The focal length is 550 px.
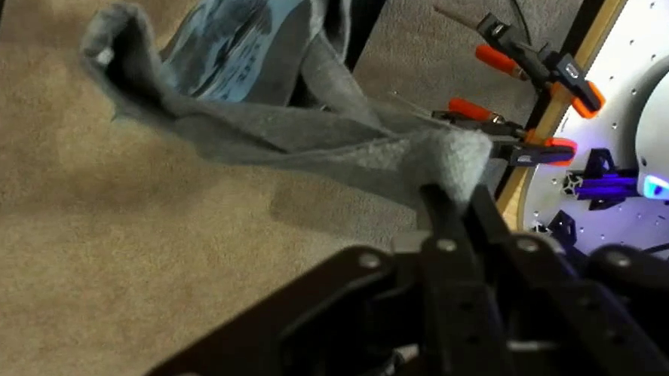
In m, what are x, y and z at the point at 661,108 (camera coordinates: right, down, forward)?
(0.332, -0.081, 0.546)

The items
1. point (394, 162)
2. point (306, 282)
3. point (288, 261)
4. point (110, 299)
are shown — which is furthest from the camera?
point (288, 261)

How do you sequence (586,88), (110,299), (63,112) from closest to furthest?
(586,88) < (63,112) < (110,299)

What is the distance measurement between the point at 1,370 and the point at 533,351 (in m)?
1.538

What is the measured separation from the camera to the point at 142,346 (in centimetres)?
145.3

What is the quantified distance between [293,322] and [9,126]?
1222mm

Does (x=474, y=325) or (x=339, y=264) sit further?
(x=339, y=264)

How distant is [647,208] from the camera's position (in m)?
0.644

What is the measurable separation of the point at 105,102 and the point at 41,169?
195mm

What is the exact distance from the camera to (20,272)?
4.144 ft

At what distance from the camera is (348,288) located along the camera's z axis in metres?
0.111

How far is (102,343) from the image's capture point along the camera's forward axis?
4.614 feet

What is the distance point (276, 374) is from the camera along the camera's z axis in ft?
0.298

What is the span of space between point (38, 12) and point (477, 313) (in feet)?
3.896

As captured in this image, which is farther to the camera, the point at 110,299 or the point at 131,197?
the point at 110,299

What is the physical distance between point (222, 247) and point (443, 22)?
800mm

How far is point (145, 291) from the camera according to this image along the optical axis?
1.394m

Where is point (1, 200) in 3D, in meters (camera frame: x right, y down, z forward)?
(-0.693, 0.026, 1.187)

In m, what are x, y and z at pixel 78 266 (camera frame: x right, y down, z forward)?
(-0.586, 0.180, 1.305)

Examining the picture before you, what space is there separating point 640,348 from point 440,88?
4.645 ft

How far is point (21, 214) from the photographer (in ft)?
3.979

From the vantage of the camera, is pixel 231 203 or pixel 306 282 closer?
pixel 306 282

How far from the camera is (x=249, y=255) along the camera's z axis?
4.783ft
